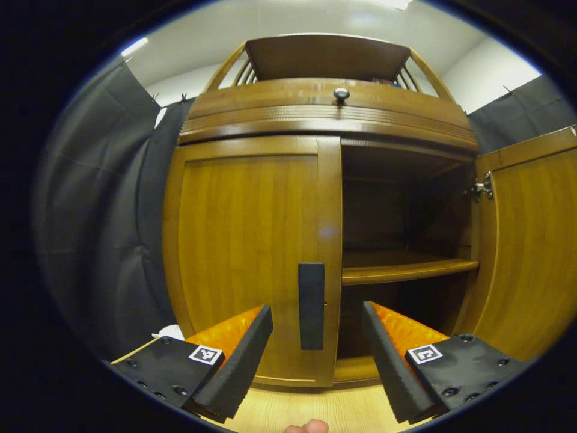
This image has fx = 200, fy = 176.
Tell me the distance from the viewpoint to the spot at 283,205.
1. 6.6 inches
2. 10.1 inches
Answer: 2
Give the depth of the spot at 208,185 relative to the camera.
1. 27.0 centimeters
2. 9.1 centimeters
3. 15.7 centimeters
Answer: 1
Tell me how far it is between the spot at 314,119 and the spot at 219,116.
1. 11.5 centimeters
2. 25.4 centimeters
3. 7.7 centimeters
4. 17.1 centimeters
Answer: 4
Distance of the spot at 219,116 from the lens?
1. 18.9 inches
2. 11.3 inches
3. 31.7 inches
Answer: 2
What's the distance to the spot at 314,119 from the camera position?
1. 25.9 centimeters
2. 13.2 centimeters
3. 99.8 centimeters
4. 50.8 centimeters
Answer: 1
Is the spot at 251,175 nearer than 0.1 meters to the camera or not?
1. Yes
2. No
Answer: 2
